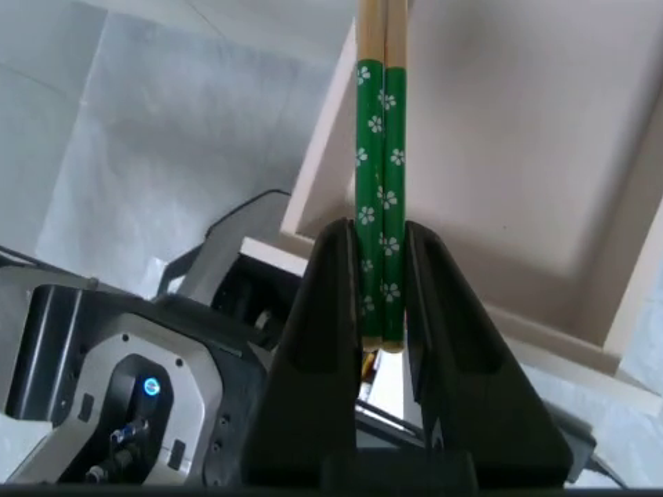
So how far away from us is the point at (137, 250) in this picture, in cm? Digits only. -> 120.3
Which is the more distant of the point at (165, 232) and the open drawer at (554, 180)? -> point at (165, 232)
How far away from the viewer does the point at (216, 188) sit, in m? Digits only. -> 1.103
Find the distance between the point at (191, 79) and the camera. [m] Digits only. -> 1.103
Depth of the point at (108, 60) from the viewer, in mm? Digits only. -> 1174
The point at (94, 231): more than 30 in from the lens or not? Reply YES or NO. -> YES
